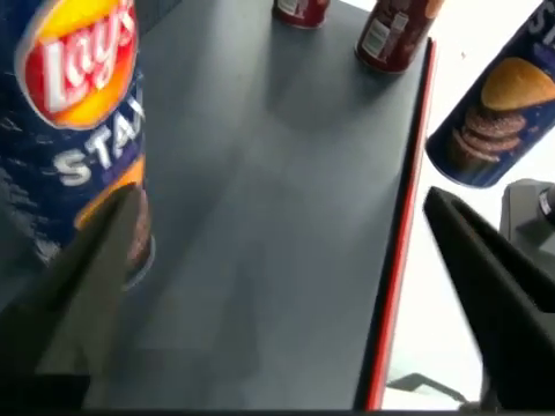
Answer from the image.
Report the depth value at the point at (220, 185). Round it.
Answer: around 29 cm
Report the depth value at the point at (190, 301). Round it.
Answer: around 24 cm
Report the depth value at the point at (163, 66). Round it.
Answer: around 37 cm
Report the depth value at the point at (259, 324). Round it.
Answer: around 24 cm
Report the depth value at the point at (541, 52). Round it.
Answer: around 24 cm
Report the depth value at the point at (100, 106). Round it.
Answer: around 13 cm
